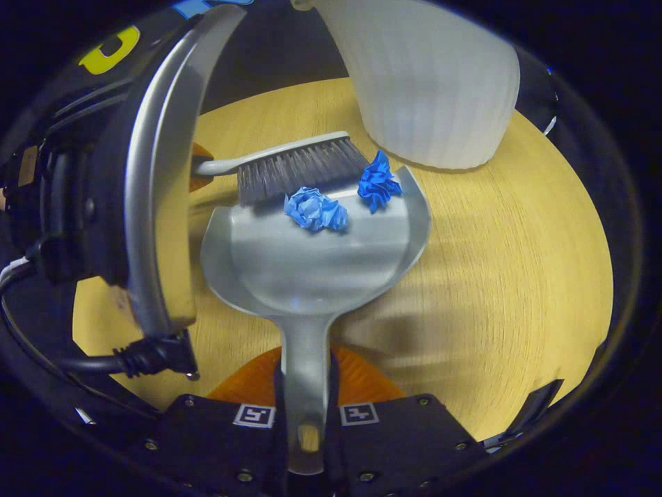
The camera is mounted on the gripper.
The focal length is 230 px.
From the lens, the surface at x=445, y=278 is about 18 centimetres away.
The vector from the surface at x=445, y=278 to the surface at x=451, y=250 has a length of 3 centimetres.
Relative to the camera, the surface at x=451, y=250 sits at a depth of 19 centimetres.
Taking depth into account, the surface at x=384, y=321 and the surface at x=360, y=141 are 26 centimetres apart.
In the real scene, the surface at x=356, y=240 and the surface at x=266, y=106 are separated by 43 centimetres, point to point.
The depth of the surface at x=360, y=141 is 27 centimetres.
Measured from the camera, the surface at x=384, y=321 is 18 centimetres away.
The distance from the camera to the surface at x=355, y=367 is 11 centimetres.
